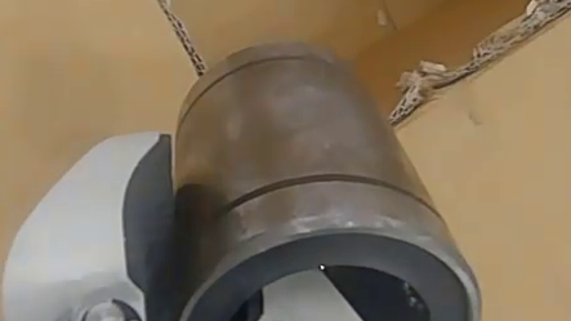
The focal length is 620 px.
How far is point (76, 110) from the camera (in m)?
0.224
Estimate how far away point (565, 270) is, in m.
0.262
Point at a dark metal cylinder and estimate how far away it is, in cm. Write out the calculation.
Location: (291, 175)
Edges: (182, 238), (436, 213)
Size in the image = √((436 − 182)² + (238 − 213)²) = 255 px
Physical size ≈ 4.4 cm
Depth = focal length × physical size / size in the image = 620 × 4.4 / 255 = 10.7 cm
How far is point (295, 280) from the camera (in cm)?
10.7
